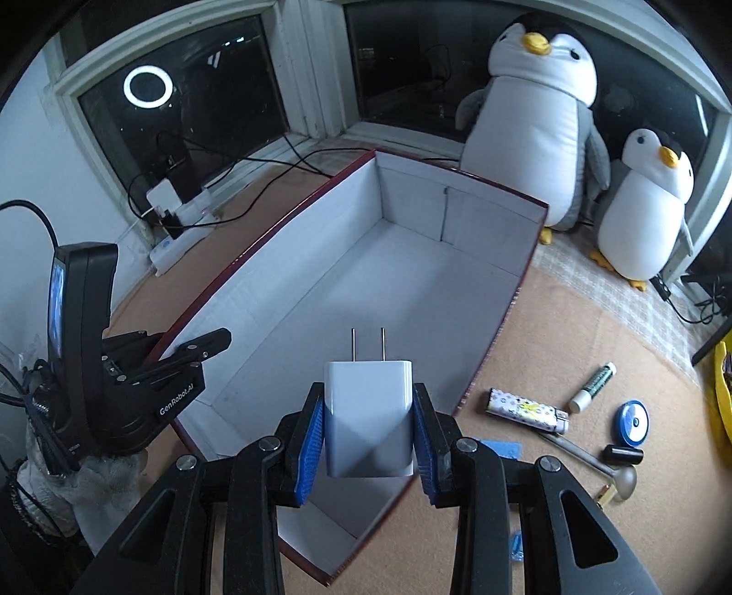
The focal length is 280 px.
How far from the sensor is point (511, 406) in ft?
0.68

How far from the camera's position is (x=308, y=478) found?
0.07m

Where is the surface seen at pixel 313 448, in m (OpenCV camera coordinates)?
(-0.018, 0.044, 0.087)

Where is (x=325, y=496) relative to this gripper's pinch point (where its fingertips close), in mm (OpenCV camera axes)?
(-35, 108, 66)

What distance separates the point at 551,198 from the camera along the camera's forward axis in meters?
0.26

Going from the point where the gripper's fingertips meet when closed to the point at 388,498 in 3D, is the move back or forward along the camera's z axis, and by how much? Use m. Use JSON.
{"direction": "forward", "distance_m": 0.061}

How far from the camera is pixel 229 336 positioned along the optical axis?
8.56 inches

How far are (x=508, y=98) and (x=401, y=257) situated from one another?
0.24 metres

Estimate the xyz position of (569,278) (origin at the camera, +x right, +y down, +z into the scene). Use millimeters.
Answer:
(248, -49, 281)

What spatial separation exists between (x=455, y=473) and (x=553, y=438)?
0.20 meters

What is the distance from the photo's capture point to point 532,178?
255mm

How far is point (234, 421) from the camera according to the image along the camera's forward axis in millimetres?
234

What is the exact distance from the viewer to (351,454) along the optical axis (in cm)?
9.9

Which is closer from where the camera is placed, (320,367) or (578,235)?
(320,367)

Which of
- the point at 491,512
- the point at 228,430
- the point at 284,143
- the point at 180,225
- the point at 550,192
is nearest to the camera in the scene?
the point at 491,512

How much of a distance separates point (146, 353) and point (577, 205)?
48.7cm

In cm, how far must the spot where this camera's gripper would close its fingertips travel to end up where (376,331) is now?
14.2

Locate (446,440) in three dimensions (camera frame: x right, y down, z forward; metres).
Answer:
(0.025, 0.038, 0.079)

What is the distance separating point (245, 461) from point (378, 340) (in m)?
0.20

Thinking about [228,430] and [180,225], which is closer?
[228,430]

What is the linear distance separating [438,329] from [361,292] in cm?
8.8

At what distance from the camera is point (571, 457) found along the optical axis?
0.597 feet

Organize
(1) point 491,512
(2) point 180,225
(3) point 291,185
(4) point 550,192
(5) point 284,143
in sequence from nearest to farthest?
(1) point 491,512
(4) point 550,192
(2) point 180,225
(3) point 291,185
(5) point 284,143

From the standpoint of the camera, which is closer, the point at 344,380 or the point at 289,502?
the point at 289,502

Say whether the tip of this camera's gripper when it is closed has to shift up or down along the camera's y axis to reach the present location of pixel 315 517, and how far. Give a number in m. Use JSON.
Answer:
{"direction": "down", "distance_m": 0.110}

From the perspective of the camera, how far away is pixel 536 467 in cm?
6.2

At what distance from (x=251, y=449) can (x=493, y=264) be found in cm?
30.3
